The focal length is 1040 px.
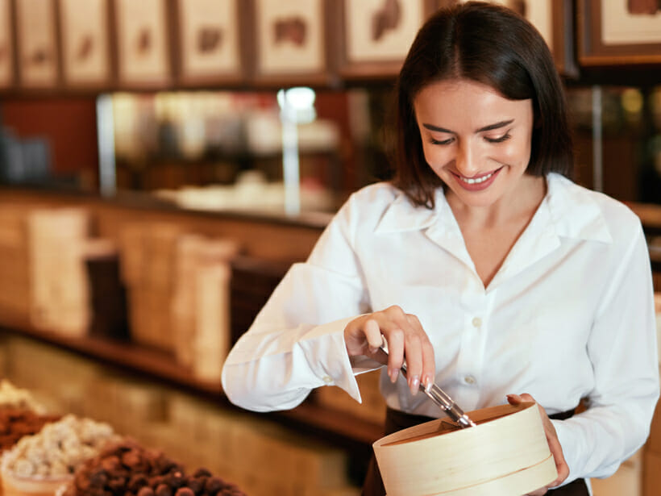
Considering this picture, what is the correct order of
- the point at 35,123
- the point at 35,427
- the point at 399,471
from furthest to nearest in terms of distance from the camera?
the point at 35,123
the point at 35,427
the point at 399,471

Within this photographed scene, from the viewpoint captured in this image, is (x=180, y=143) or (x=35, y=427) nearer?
(x=35, y=427)

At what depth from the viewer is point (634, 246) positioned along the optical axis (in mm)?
1523

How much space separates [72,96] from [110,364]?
1.24m

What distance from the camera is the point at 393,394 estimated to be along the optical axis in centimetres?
164

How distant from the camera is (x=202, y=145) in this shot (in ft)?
25.4

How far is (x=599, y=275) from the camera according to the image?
152 cm

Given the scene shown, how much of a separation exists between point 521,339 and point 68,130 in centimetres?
617

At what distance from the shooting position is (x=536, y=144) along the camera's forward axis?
5.09 feet

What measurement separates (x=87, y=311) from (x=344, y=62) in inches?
68.5

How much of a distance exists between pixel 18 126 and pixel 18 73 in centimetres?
243

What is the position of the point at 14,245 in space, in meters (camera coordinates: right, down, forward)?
(-1.32, -0.01, 4.29)

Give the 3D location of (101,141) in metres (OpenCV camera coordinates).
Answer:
(-1.03, -0.48, 4.67)

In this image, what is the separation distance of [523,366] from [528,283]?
0.40ft

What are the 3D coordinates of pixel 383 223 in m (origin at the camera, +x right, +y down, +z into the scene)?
(0.08, -0.04, 1.62)

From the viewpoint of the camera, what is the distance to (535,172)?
1.59 m

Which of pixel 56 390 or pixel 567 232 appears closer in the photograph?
pixel 567 232

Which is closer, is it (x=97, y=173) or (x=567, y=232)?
(x=567, y=232)

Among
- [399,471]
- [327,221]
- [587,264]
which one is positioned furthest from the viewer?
[327,221]

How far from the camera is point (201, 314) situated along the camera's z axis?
3328 mm

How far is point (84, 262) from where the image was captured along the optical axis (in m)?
4.12

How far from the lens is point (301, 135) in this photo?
7744mm

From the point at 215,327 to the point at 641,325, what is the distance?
6.59 ft
